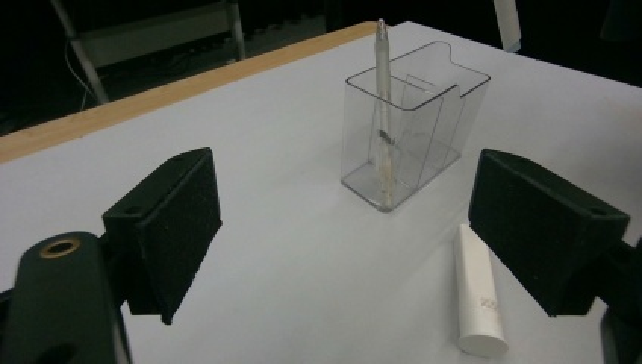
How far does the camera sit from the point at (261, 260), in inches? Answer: Roughly 9.9 in from the viewpoint.
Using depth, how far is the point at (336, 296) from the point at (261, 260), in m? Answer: I get 0.064 m.
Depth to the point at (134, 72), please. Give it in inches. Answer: 80.2 in.
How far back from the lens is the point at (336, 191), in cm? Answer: Maybe 30.6 cm.
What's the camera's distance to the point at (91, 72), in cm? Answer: 147.4 cm.
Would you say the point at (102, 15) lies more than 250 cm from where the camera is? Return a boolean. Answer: false
